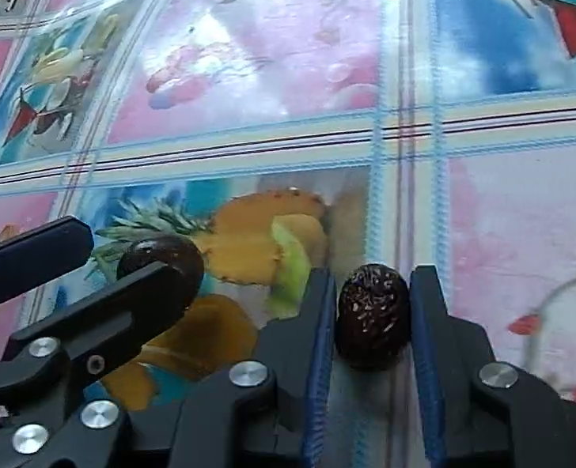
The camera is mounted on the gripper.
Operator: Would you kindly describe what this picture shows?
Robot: Black gripper fingers are seen over a colourful, fruit-patterned table covering, with a dark wrinkled item between two of them and another dark round item at the left.
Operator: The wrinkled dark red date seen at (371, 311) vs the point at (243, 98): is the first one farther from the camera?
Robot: No
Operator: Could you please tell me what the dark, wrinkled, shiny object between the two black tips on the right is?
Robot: It looks like a dried fruit, possibly a date.
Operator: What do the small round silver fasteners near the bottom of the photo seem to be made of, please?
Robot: Shiny metal
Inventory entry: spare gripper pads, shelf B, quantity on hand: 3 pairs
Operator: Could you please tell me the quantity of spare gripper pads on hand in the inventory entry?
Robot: 3 pairs
